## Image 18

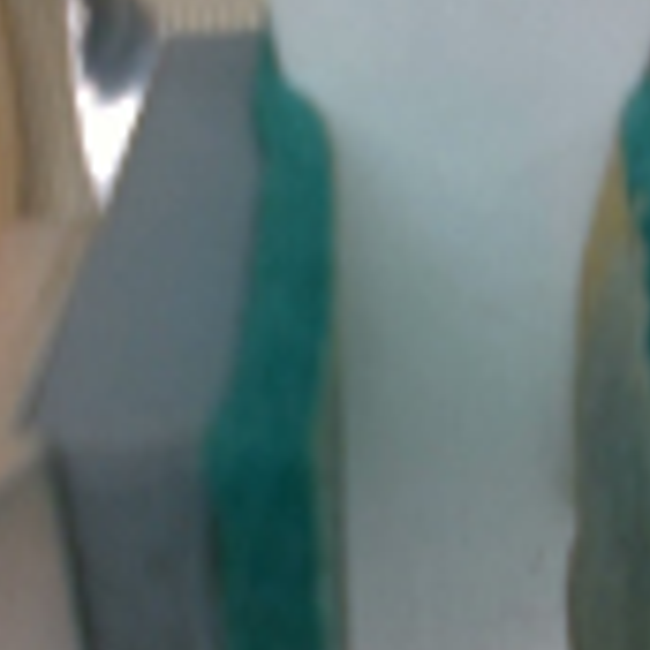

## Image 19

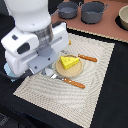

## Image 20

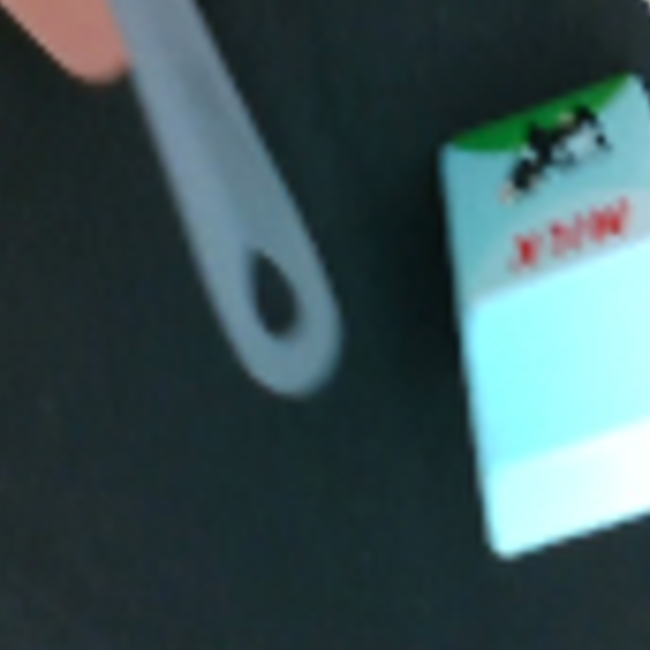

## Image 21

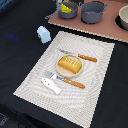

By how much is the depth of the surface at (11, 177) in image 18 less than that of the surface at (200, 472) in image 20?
3.6 in
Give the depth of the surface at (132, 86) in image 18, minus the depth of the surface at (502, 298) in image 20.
-1.2 in
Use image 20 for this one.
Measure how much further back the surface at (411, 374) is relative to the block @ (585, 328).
1.8 in
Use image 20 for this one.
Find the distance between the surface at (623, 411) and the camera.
7.5 in
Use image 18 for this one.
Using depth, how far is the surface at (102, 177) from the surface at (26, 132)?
0.5 in
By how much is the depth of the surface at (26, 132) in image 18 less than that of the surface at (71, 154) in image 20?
2.2 in
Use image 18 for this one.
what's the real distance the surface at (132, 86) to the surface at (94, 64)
0.3 in
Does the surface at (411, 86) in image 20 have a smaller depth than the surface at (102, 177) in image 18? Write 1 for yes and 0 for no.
0
